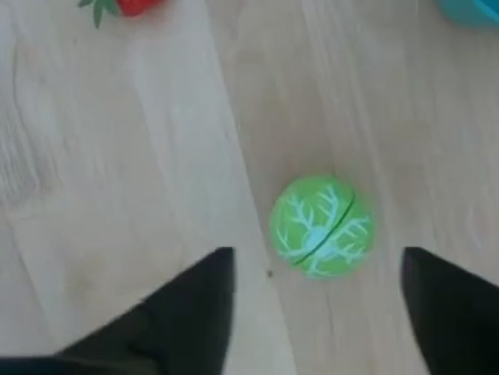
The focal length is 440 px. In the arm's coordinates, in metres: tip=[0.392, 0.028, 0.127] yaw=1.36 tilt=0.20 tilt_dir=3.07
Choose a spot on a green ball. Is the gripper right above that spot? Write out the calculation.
Green ball: at (323, 223)
Spot straight below the gripper: (311, 206)
Gap right in the picture ≈ 0.005 m
Gap up in the picture ≈ -0.007 m
Picture right, in the arm's axes = (cos(yaw), sin(yaw)) = (cos(1.36), sin(1.36)) = (0.209, 0.978)
Picture up, in the arm's axes = (-sin(yaw), cos(yaw)) = (-0.978, 0.209)
Move = gap right · picture right + gap up · picture up = 0.005 · (0.209, 0.978) + (-0.007) · (-0.978, 0.209) = (0.008, 0.003) m
Goal = tip + move = (0.392, 0.028) + (0.008, 0.003) = (0.400, 0.031) m
Distance to move = √(0.008² + 0.003²) = 0.009 m
Lined up (within 0.02 m)? 0.009 < 0.02, so yes
